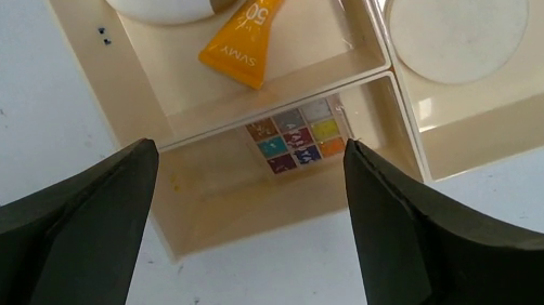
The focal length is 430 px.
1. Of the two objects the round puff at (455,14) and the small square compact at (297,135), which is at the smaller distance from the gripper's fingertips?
The small square compact.
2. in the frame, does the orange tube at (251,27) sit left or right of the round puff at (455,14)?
Left.
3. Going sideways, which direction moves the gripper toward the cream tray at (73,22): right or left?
Left.
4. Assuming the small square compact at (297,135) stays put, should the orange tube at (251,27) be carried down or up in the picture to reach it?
Down.
